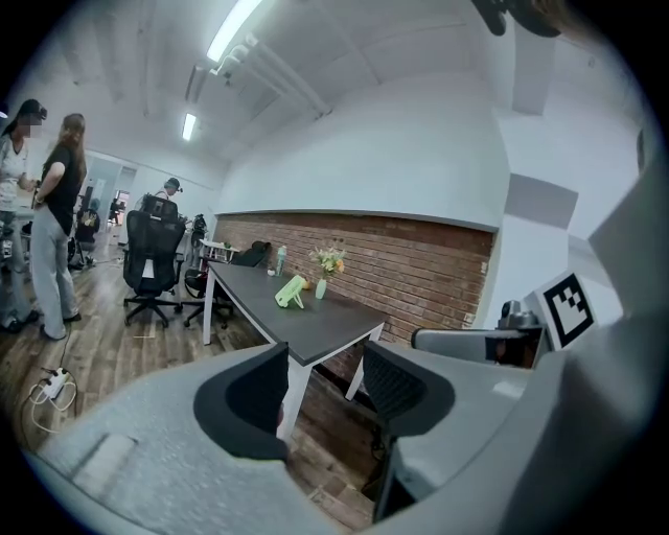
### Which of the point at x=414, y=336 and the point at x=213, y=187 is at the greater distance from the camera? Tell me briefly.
Probably the point at x=213, y=187.

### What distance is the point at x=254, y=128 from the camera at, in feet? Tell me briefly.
Its depth is about 7.8 feet.

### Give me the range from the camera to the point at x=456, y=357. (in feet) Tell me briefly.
0.4 feet.

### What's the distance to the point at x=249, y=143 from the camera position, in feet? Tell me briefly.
I'd say 9.5 feet.

